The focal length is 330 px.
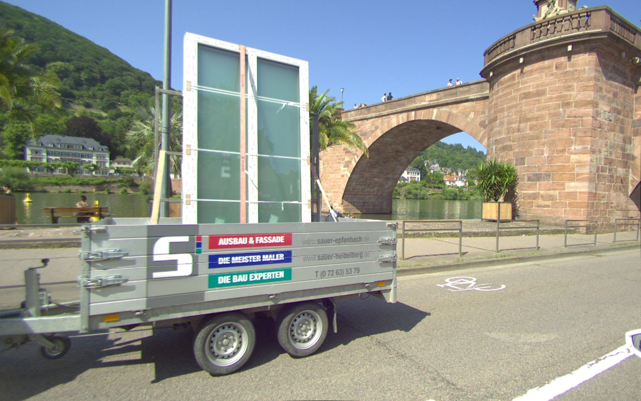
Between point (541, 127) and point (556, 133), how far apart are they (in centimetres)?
70

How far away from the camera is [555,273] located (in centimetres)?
709

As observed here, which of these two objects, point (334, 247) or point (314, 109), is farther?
point (314, 109)

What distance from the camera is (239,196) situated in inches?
145

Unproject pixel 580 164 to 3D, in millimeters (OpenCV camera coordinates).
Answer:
(11893, -1704, 15158)

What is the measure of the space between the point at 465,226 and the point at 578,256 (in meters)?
3.92

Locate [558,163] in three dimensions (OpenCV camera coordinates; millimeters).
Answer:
(11128, -1775, 15552)

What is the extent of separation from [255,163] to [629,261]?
1034 cm

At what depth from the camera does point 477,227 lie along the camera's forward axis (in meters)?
12.9

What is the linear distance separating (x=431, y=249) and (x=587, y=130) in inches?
465

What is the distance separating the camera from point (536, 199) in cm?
1619

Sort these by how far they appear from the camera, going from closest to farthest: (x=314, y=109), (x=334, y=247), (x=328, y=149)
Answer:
(x=334, y=247) → (x=314, y=109) → (x=328, y=149)

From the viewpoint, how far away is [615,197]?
55.1 ft

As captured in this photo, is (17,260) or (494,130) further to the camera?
(494,130)

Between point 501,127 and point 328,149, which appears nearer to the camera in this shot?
point 328,149

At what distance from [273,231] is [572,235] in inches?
580

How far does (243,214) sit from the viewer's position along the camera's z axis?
12.3ft

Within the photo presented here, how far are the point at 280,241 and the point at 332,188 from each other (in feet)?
4.69

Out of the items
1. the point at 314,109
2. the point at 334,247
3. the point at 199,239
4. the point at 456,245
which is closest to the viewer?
the point at 199,239

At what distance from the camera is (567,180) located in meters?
15.1

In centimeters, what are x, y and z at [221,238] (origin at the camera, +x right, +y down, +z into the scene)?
(-84, 28, 271)

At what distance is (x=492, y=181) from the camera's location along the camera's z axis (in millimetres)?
16423

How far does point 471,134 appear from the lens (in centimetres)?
2481
